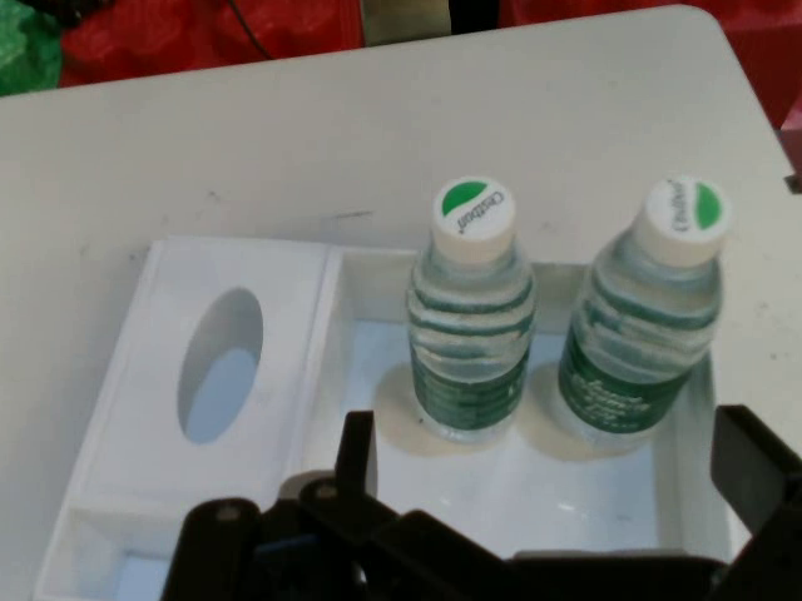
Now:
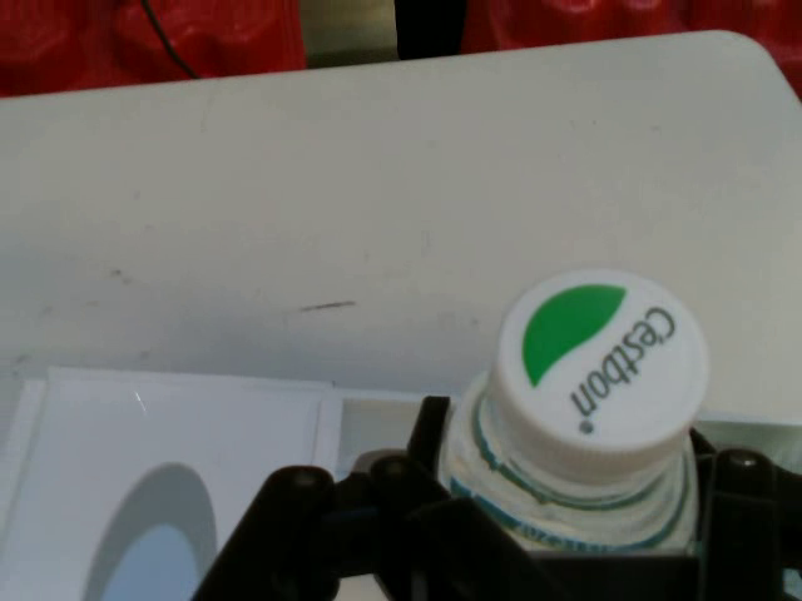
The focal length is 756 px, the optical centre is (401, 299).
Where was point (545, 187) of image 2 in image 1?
[520, 129]
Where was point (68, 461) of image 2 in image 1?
[179, 284]
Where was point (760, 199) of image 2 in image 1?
[688, 134]
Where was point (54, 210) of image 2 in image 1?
[171, 154]
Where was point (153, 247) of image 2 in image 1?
[236, 177]
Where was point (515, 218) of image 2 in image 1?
[495, 152]
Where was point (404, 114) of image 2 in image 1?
[419, 79]
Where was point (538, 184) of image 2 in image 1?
[515, 127]
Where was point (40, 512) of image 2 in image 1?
[163, 310]
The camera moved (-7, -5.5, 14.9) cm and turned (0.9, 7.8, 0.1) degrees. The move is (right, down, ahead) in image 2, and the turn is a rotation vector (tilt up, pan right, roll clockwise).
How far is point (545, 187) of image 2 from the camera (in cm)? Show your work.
In image 1: (520, 129)
Lens distortion: small
With the camera's turn undone = (520, 129) rotated by (-0.9, -7.8, -0.1) degrees = (416, 143)
Parallax in x = 416 - 545 = -129 px
Pixels from centre = 416 - 401 = 15 px
Depth = (focal length * move right - pixels from centre * move ahead) / parallax = (756 * (-7) - 15 * 14.9) / (-129) = (-5292 - 223.5) / (-129) = -5515.5 / (-129) = 42.8 cm
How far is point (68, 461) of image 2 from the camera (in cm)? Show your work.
In image 1: (179, 284)
Lens distortion: small
With the camera's turn undone = (179, 284) rotated by (-0.9, -7.8, -0.1) degrees = (62, 296)
Parallax in y = 296 - 461 = -165 px
Pixels from centre = 296 - 299 = -3 px
Depth = (focal length * move down - pixels from centre * move ahead) / parallax = (756 * (-5.5) - (-3) * 14.9) / (-165) = (-4158 - (-44.7)) / (-165) = -4113.3 / (-165) = 24.9 cm
